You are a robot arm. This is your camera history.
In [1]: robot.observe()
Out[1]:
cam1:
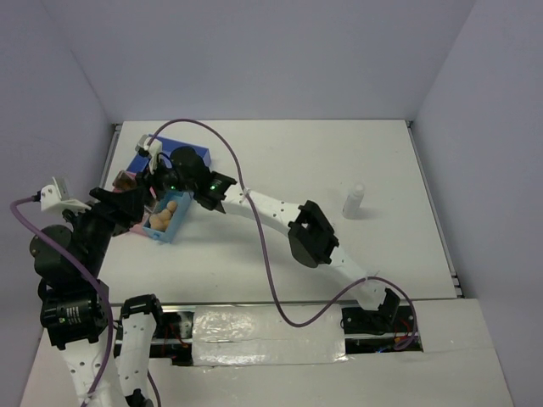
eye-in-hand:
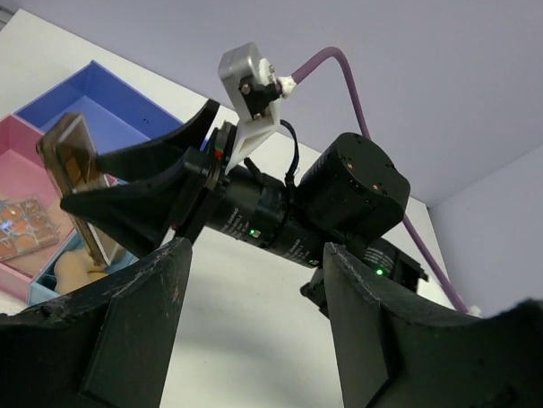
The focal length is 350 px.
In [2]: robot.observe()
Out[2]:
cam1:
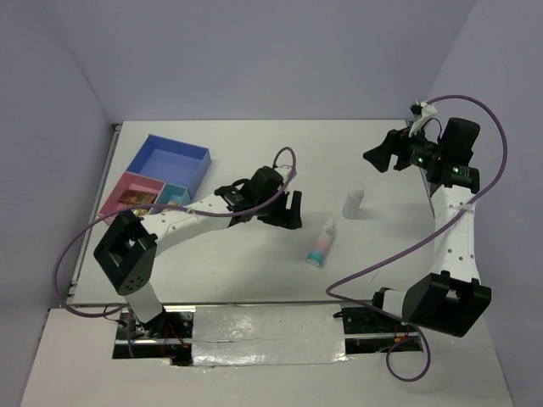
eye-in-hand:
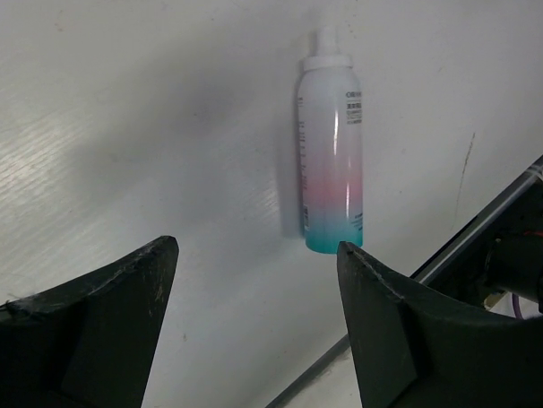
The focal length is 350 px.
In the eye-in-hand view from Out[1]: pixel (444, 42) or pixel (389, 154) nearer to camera pixel (444, 42)
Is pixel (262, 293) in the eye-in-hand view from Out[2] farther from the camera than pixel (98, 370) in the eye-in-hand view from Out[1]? yes
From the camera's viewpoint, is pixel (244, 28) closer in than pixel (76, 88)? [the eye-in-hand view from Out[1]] no
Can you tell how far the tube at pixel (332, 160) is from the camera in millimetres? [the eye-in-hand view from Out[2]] 241 millimeters
